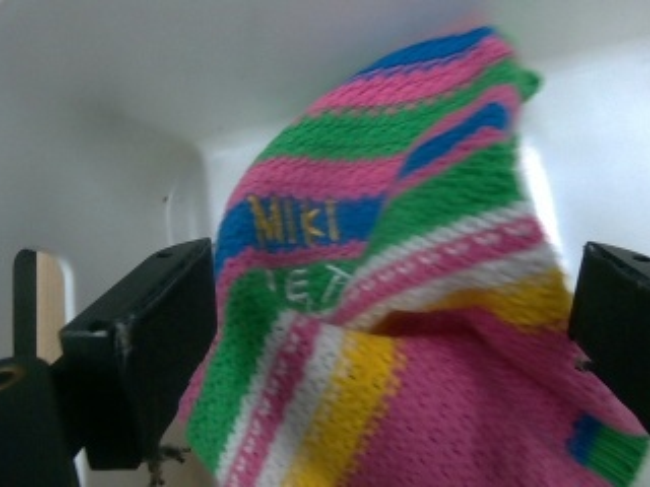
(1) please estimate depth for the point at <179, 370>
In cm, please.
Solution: 8.1 cm from the camera.
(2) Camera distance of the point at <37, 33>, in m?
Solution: 0.121 m, roughly.
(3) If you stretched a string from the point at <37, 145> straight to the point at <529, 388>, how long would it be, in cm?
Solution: That's roughly 15.3 cm.
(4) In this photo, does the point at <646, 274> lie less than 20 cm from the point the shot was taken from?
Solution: yes
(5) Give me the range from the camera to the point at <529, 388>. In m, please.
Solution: 0.117 m.
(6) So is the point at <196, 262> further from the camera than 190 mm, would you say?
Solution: no
